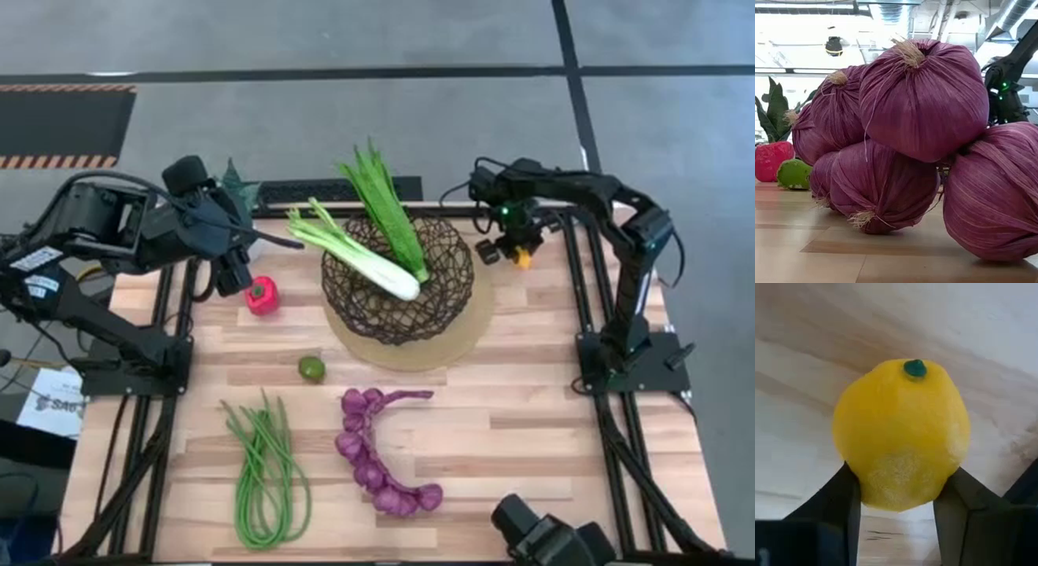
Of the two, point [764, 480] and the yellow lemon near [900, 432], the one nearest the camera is the yellow lemon near [900, 432].
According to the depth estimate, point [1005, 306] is 12.2 centimeters from the camera.
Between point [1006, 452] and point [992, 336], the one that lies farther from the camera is point [1006, 452].
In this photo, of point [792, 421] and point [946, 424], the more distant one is point [792, 421].
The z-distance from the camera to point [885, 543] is 18.5 centimeters.
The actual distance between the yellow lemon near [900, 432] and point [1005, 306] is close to 8.5 centimeters.
